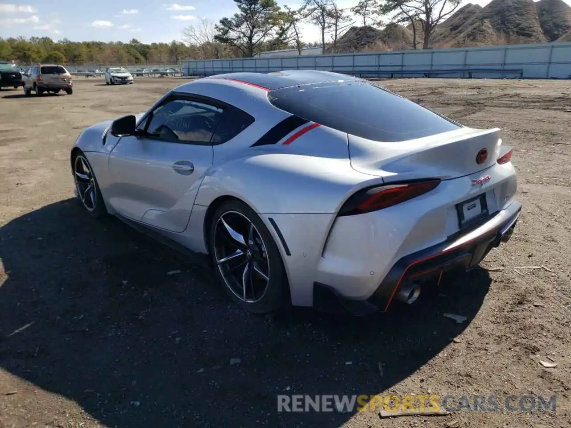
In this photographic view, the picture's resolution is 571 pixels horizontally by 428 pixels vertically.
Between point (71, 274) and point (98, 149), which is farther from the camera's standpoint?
point (98, 149)

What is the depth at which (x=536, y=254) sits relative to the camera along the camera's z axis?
12.6 ft

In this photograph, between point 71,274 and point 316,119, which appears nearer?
point 316,119

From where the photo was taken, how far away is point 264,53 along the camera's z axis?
2697 inches

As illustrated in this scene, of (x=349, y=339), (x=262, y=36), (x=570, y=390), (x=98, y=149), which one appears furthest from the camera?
(x=262, y=36)

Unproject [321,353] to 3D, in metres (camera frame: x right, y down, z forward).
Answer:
(0.22, 0.85, 2.72)

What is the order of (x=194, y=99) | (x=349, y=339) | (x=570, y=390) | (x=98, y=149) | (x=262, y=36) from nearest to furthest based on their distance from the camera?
1. (x=570, y=390)
2. (x=349, y=339)
3. (x=194, y=99)
4. (x=98, y=149)
5. (x=262, y=36)

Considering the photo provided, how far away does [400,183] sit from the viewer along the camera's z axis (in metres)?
2.46

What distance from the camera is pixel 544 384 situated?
7.82 feet

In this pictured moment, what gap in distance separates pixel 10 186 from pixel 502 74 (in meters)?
30.6

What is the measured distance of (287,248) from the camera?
8.71 ft

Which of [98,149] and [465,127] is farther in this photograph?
[98,149]

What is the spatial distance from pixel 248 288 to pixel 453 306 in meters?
1.45

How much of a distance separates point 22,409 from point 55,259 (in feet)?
6.70

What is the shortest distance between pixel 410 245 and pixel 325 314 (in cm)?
94

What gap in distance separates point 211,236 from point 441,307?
5.67 ft

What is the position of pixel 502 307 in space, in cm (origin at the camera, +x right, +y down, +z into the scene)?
(152, 66, 310)

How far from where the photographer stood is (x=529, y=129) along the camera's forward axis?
9.61m

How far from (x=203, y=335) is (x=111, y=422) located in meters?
0.82

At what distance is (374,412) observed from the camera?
2.26 m

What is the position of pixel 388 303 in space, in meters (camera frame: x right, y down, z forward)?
(0.59, 0.51, 2.54)

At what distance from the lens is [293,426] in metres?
2.20

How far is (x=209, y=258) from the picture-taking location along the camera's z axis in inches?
135
